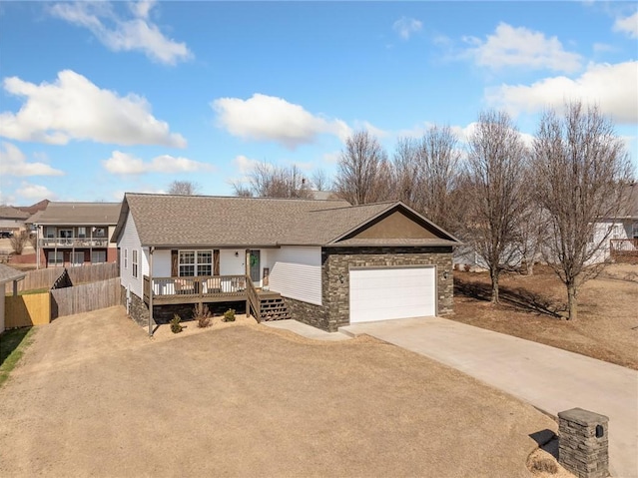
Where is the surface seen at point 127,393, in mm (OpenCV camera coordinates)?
(-4959, 4003, 11487)

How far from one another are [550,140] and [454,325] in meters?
8.41

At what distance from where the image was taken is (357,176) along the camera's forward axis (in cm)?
3532

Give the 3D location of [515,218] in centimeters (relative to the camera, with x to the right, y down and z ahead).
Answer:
(971, -104, 2195)

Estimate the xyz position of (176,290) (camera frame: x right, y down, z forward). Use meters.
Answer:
(-6.10, 2.22, 18.96)

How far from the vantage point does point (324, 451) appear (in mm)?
8180

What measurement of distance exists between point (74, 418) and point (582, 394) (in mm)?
11685

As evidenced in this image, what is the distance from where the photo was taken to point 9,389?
483 inches

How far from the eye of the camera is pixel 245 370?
13029 mm

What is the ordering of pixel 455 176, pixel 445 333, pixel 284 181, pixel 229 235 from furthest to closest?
pixel 284 181 > pixel 455 176 > pixel 229 235 > pixel 445 333

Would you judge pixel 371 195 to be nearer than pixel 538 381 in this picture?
No

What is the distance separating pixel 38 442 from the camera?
28.8ft

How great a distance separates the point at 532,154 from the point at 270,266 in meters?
14.3

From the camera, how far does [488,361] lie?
13.1m

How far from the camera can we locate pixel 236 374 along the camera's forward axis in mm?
12701

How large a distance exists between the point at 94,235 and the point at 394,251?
37843 millimetres

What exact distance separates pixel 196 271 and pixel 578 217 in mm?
15944

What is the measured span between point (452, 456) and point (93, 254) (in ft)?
151

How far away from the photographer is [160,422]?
9.56 m

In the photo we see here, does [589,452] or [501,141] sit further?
[501,141]

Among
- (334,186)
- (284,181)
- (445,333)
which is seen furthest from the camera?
(284,181)

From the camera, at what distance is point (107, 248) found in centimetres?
4591
